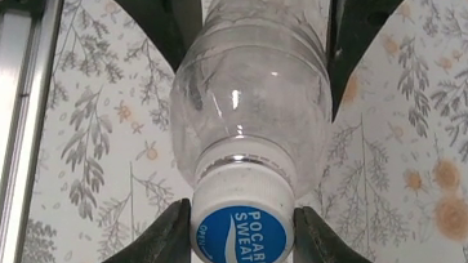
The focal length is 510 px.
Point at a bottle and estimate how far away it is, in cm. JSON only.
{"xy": [250, 92], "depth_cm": 16.6}
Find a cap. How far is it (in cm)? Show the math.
Location: (244, 201)
Edge pixels: (191, 217), (292, 217)
Size in pixels = 292 - 191 = 101 px
Actual size ~ 2.7 cm
Distance = focal length * actual size / size in pixels = 510 * 2.7 / 101 = 13.6 cm
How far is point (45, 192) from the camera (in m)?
0.396
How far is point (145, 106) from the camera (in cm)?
43.3
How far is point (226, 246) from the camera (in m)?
0.137
